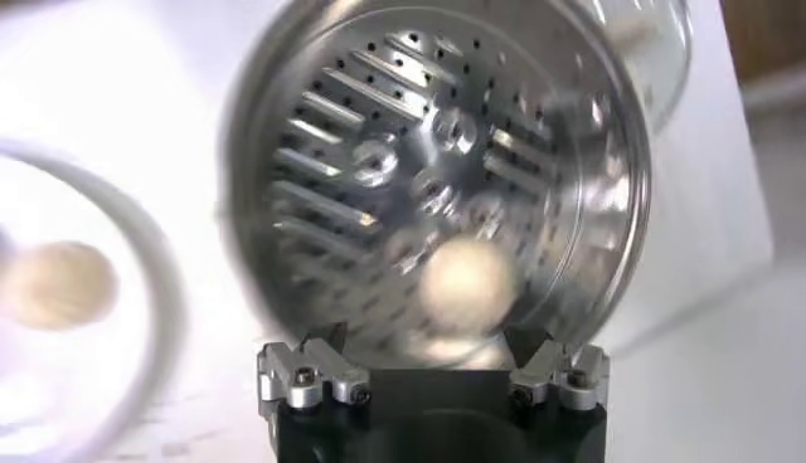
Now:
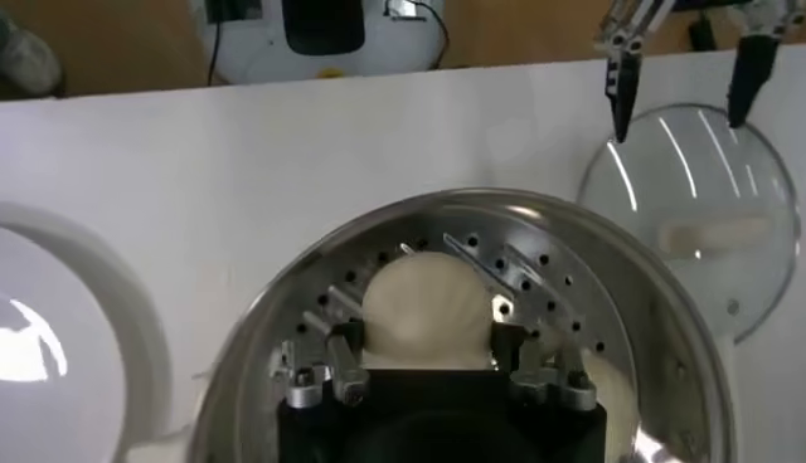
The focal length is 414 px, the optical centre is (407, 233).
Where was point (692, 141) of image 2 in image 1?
out of view
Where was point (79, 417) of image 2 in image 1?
[164, 327]
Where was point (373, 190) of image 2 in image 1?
hidden
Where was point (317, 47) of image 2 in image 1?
out of view
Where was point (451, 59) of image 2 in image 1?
out of view
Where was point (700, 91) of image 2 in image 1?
out of view
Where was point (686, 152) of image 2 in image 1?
out of view
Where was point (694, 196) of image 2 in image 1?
out of view
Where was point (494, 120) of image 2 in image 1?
out of view
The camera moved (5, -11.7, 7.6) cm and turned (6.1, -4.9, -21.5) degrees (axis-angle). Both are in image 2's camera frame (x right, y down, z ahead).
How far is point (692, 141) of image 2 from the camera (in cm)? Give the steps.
Match in image 1: out of view, so can't triangulate
Depth by eye ~ 47.4 cm
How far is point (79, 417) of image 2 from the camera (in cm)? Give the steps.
Match in image 1: (164, 327)
Lens distortion: small
Without the rotation = (164, 327) rotated by (-6.1, 4.9, 21.5) degrees = (180, 280)
Parallax in y = 280 - 417 = -137 px
Pixels from centre = 280 - 233 = 47 px
Depth = (focal length * move down - pixels from centre * move ahead) / parallax = (414 * (-11.7) - 47 * 7.6) / (-137) = (-4843.8 - 357.2) / (-137) = -5201 / (-137) = 38.0 cm
